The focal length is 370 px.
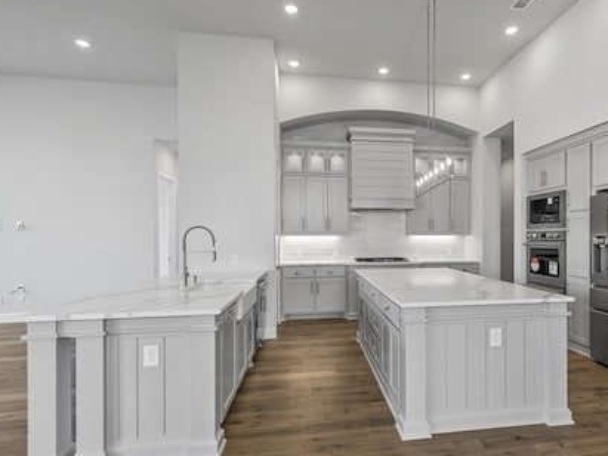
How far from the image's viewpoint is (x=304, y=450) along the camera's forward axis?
2166 millimetres

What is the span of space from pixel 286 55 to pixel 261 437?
14.5 feet

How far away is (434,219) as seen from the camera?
5.93 meters

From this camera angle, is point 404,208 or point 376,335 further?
point 404,208

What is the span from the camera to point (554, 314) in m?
2.15

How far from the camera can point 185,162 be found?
181 inches

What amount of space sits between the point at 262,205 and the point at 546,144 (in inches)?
133

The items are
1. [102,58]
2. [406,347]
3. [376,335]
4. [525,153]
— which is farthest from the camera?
[102,58]

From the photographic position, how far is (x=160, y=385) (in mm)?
2207

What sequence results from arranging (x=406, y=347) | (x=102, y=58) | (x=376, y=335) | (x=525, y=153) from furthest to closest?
(x=102, y=58) → (x=525, y=153) → (x=376, y=335) → (x=406, y=347)

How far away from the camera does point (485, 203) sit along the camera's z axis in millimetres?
5616

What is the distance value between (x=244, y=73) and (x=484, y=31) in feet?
9.28

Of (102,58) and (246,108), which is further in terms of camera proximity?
(102,58)

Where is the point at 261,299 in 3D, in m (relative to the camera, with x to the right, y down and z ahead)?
(-0.44, 0.81, 4.32)

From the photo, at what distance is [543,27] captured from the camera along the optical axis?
391 centimetres

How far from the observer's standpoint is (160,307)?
2298 millimetres

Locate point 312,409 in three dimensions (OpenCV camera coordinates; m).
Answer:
(0.09, 1.31, 2.69)

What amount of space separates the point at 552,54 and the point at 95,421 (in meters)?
5.10

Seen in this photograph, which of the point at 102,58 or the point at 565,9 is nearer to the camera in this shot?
the point at 565,9

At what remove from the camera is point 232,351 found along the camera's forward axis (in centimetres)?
281

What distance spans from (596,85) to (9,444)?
207 inches

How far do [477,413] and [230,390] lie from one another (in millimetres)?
1689

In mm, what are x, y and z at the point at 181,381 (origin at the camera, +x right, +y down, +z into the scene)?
(-652, 852, 2202)
